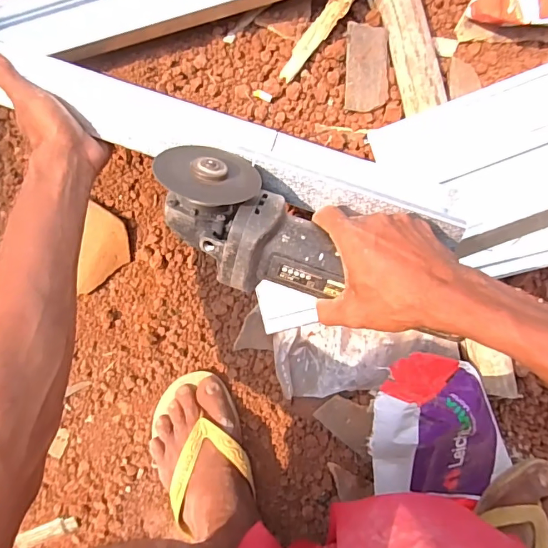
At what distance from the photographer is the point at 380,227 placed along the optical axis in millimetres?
319

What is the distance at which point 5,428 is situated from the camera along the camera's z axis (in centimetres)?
27.8

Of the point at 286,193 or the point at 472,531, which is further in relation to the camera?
the point at 286,193

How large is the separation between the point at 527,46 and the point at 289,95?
29.5 centimetres

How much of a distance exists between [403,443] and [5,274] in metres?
0.38

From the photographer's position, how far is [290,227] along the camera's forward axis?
34.6cm

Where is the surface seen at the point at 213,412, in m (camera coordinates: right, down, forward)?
(-0.065, 0.149, 0.496)

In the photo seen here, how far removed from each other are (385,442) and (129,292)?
0.33 m

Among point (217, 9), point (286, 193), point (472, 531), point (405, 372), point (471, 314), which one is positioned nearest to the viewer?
point (472, 531)

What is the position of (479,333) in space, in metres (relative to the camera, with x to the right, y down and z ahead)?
(0.129, 0.036, 0.277)

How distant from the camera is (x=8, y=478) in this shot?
0.27 metres

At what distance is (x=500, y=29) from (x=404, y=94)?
0.501ft

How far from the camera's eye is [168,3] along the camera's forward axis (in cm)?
49.5

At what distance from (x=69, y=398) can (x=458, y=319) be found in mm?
447

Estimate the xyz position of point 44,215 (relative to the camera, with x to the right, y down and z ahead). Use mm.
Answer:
(-181, -47, 347)

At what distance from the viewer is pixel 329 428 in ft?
1.71

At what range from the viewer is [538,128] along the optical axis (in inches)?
16.73

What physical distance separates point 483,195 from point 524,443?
0.30 metres

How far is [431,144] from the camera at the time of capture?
1.437 feet

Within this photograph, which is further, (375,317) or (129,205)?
(129,205)

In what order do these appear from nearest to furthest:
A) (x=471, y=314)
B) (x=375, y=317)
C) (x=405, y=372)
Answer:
(x=471, y=314) → (x=375, y=317) → (x=405, y=372)

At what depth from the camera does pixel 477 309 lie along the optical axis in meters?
0.28

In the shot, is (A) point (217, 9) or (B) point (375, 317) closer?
(B) point (375, 317)
